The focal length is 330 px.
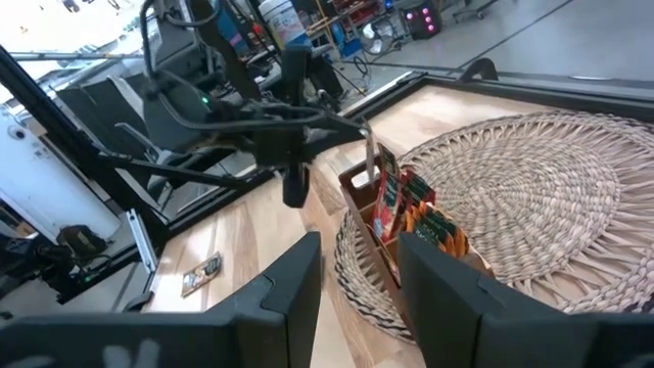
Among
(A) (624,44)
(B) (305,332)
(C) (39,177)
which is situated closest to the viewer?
(B) (305,332)

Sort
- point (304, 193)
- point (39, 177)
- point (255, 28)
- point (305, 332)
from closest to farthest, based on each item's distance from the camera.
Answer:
point (305, 332), point (304, 193), point (255, 28), point (39, 177)

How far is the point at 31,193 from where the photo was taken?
3405 mm

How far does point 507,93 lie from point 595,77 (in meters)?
2.159

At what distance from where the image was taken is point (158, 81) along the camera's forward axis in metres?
0.309

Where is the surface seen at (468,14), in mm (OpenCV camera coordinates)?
(1956, -2377, 4567)

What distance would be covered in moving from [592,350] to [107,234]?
4542mm

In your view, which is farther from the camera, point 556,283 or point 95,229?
point 95,229

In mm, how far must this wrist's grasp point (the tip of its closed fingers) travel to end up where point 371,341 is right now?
237

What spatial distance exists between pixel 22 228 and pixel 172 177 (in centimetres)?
403.4

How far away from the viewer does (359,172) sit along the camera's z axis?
1.514 ft

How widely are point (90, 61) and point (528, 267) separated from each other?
535.7cm

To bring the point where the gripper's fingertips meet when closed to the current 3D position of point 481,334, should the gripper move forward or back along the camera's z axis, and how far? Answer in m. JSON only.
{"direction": "back", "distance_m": 0.050}

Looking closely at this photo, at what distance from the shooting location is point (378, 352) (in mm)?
296

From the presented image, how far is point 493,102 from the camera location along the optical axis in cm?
56.1

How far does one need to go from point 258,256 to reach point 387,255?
27.8 centimetres

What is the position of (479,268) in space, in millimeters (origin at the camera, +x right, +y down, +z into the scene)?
(115, 62, 250)

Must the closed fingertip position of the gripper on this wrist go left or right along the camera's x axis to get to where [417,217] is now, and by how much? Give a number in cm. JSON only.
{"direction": "right", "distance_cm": 7.1}

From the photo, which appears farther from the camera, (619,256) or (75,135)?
(75,135)

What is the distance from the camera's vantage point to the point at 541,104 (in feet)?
1.588

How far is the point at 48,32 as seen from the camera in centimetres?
401.5

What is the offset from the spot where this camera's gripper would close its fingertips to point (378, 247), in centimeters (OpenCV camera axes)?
(4.0, 4.3, 21.9)

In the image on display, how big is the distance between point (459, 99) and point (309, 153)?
0.395 meters

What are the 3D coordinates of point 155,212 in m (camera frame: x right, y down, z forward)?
(-0.400, 0.061, 0.769)

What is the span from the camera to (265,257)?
515 mm

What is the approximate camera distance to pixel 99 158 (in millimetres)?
681

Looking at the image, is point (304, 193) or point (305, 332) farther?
point (304, 193)
